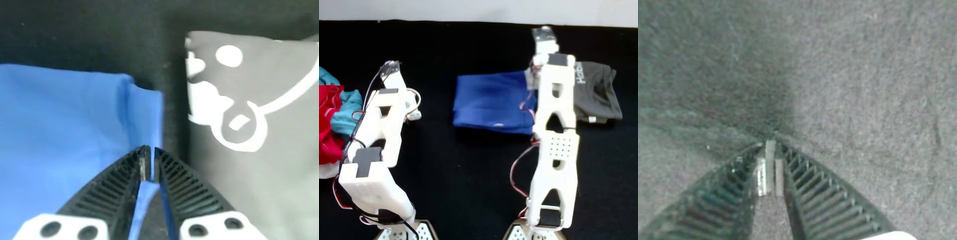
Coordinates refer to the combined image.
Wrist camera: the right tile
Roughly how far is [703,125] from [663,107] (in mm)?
20

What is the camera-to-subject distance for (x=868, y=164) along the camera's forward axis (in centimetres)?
17.1

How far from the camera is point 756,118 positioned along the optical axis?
0.163 metres

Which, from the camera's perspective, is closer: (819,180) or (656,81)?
(819,180)

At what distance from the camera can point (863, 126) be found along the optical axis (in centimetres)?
16.4

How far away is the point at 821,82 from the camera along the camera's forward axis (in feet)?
0.522

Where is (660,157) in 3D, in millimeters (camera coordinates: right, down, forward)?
(-63, 17, 162)

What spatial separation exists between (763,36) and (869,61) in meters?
0.050

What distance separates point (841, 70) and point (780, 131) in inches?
1.63

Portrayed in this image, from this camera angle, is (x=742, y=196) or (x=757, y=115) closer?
(x=742, y=196)

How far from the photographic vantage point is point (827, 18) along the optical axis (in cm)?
15.0

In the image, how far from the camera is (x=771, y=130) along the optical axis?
165 mm

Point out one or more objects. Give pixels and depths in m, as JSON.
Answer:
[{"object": "black table", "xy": [872, 35], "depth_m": 0.153}]

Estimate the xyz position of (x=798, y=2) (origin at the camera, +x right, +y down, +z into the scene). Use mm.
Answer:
(0, -51, 146)

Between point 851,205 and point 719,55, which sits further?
point 719,55

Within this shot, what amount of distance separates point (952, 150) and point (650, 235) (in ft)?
0.456

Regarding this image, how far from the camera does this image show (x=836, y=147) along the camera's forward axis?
168 mm

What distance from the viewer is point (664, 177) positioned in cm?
16.4
